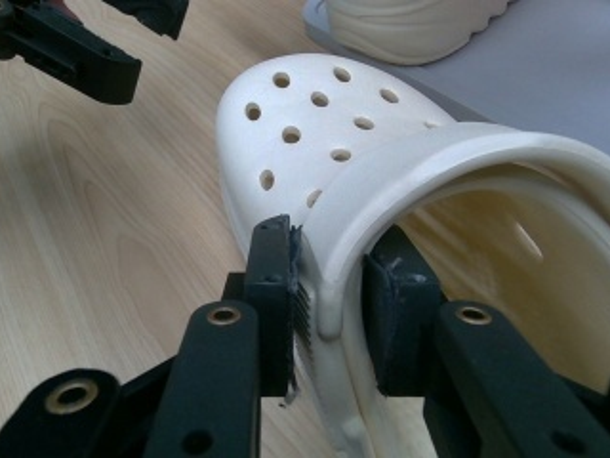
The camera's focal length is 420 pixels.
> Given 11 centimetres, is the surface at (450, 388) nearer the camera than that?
yes
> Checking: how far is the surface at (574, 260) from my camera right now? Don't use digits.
ten centimetres
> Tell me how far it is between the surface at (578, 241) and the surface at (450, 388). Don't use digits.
five centimetres
